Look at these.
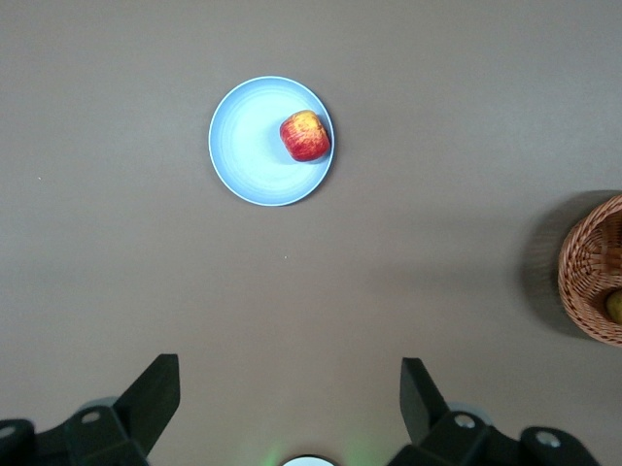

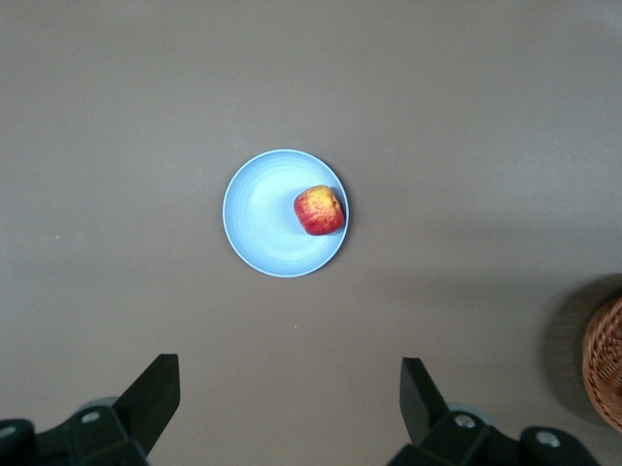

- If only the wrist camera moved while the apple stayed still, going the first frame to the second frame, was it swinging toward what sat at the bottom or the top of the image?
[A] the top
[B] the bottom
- [A]
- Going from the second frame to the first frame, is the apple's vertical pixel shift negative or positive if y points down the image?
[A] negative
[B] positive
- [A]
